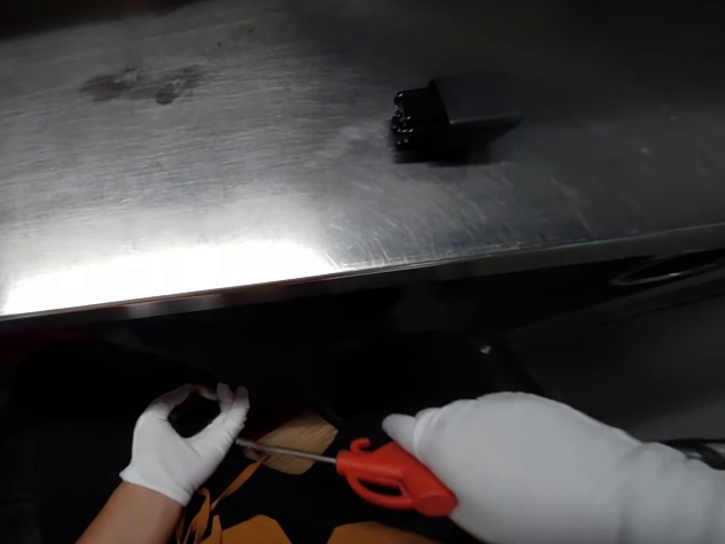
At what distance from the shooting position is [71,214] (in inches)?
6.93

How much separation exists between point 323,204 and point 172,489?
1.009ft

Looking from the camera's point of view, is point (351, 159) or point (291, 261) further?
point (351, 159)

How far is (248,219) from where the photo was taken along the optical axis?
20.1 centimetres

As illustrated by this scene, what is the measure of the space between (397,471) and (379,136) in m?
0.265

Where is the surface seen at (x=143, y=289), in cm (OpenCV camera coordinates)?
(-10.6, 1.0, 16.4)

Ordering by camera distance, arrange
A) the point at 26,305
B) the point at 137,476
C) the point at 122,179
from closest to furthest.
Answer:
the point at 26,305 → the point at 122,179 → the point at 137,476

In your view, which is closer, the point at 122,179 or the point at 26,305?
the point at 26,305

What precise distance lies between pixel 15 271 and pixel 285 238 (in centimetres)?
15.4

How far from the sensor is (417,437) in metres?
0.238

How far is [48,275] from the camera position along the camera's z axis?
0.500 feet

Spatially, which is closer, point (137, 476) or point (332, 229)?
point (332, 229)

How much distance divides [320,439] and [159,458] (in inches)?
8.22

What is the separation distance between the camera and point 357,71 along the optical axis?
28.7 cm

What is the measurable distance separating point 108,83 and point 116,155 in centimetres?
10.1

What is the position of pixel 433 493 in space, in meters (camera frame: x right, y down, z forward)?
(0.037, 0.156, 0.214)

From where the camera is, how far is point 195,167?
0.215 m

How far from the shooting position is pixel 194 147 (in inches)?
8.79

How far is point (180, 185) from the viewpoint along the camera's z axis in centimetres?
20.4

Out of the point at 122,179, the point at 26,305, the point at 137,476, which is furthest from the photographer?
the point at 137,476

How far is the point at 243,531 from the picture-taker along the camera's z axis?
0.241 m

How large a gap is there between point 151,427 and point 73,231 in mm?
243

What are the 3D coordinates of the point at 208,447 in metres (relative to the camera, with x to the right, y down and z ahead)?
(-0.126, 0.210, 0.290)
